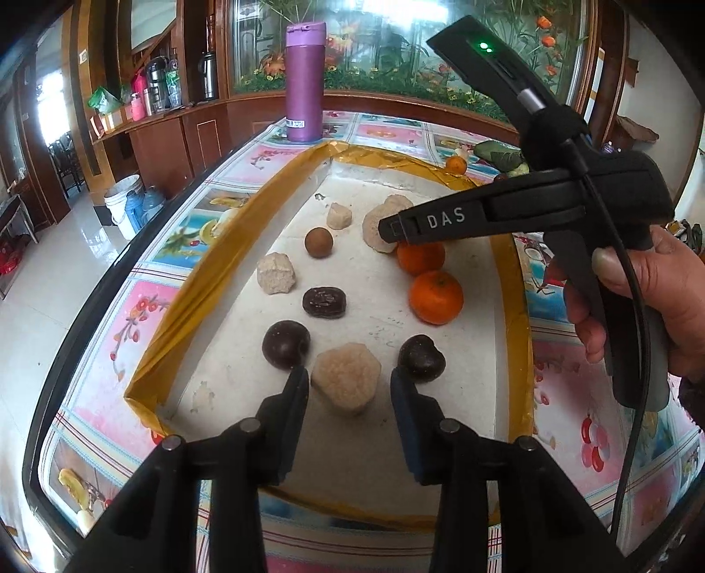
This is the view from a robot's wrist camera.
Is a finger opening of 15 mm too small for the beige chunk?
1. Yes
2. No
1
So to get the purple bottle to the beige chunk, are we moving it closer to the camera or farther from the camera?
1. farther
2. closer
2
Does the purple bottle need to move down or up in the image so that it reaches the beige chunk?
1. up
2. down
2
